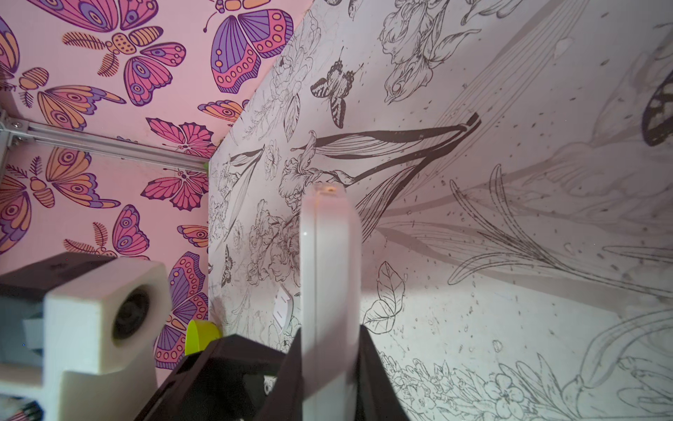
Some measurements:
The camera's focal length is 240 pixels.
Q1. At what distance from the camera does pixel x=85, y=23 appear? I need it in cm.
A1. Somewhere near 36.7 centimeters.

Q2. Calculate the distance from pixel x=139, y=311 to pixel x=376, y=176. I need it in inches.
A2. I'd say 7.7 inches.

